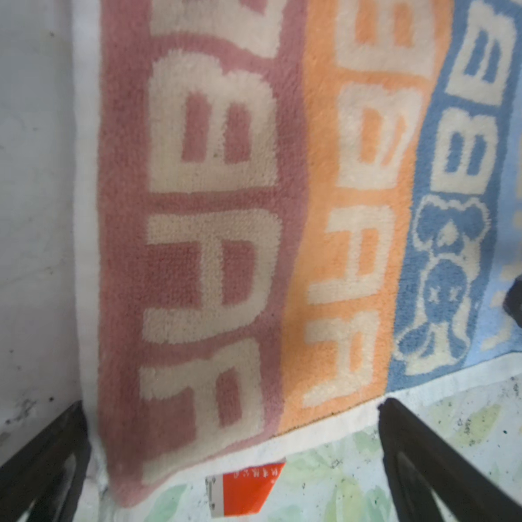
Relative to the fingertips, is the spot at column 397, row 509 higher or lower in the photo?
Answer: lower
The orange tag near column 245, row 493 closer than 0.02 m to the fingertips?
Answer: no
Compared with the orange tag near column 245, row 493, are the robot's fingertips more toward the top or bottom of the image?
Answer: top
